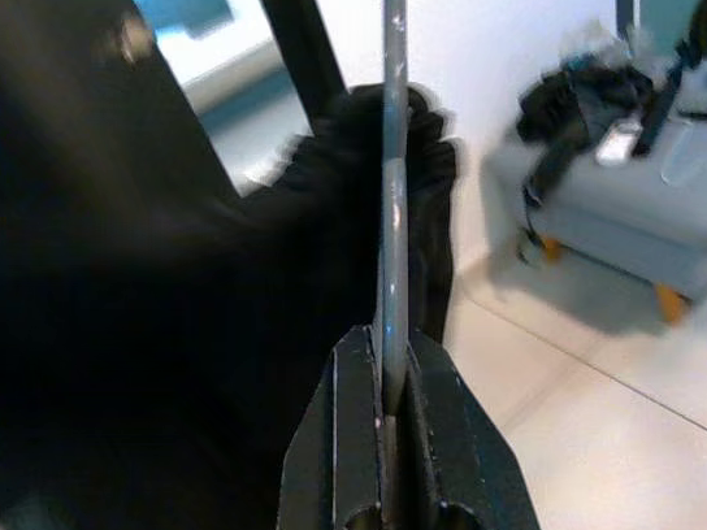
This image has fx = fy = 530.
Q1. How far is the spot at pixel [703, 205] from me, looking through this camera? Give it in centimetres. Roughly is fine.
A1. It's roughly 84 cm from the lens.

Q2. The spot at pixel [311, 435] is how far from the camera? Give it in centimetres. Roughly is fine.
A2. The camera is 7 cm from the spot at pixel [311, 435].

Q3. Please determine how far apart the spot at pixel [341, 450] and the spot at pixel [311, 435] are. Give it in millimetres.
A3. That's roughly 6 mm.

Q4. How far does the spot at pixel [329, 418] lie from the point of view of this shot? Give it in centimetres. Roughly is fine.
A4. The camera is 8 cm from the spot at pixel [329, 418].

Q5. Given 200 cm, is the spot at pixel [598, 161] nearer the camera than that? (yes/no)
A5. Yes.

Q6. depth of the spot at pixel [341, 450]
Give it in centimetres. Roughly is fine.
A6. The depth is 7 cm.

